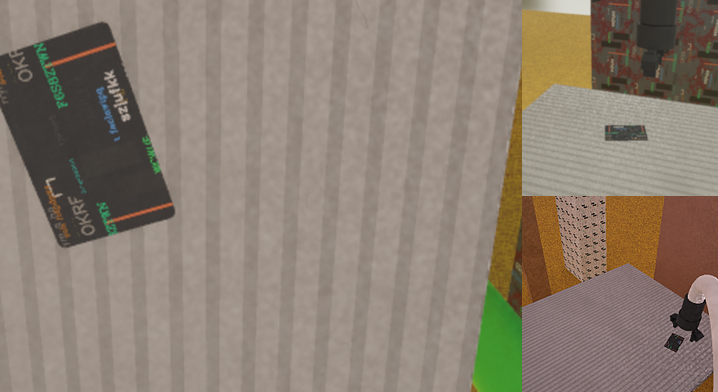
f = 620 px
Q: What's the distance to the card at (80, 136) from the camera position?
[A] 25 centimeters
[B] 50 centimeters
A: A
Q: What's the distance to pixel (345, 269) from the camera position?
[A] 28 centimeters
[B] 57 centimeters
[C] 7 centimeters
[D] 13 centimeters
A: A
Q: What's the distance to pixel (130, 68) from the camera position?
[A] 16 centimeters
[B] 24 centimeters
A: B
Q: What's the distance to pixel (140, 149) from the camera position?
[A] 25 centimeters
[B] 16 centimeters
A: A
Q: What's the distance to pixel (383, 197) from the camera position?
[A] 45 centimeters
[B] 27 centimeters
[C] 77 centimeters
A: B
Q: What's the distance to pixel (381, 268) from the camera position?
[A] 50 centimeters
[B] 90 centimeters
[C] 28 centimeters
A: C
